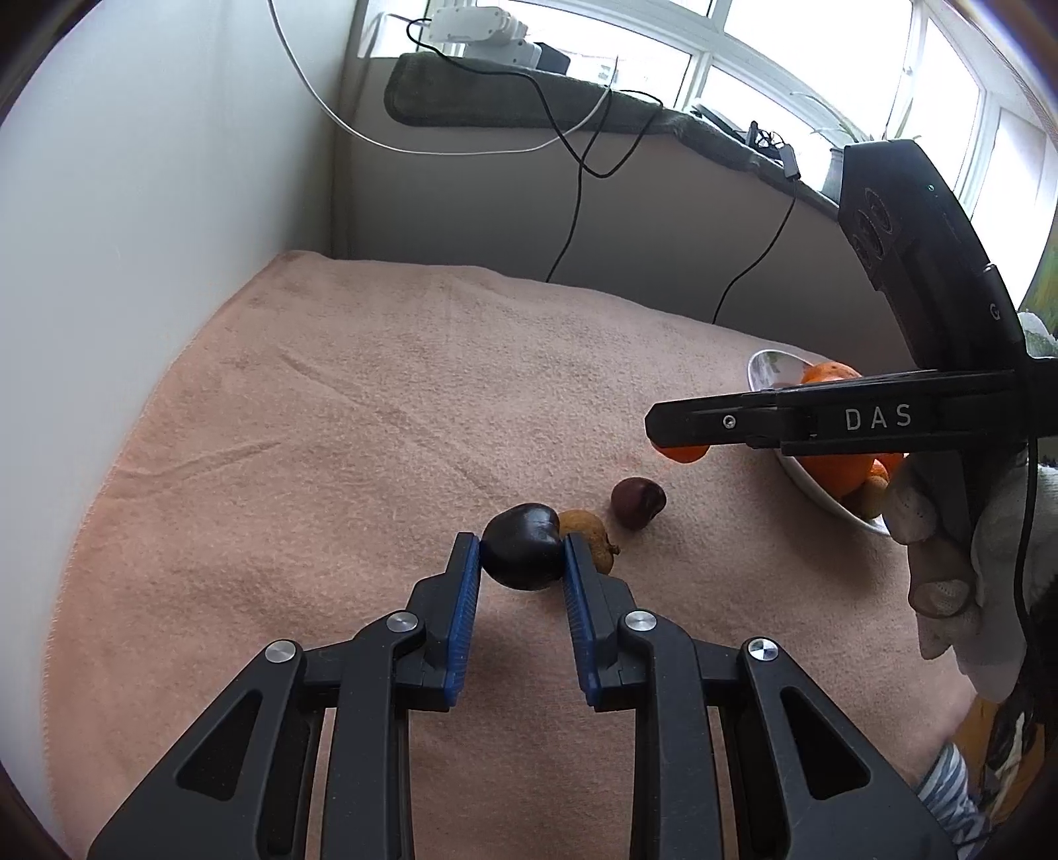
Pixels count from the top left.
Query: Which of the reddish fruit and the dark plum is at the front, depth-wise?
Result: the dark plum
Query: Jaw opening for the reddish fruit?
Result: 2.4 centimetres
